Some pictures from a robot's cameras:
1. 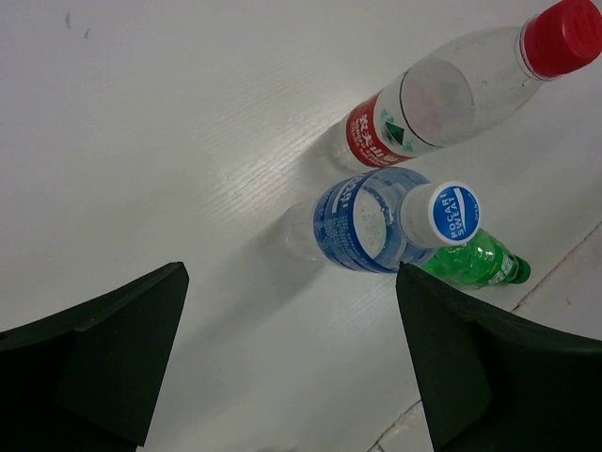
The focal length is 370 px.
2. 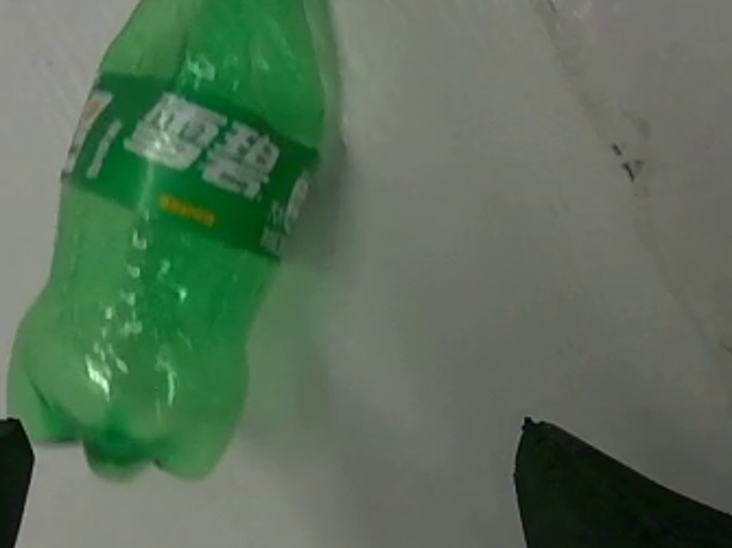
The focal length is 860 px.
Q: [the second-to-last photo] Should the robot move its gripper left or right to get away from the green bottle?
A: left
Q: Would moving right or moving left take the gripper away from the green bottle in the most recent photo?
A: right
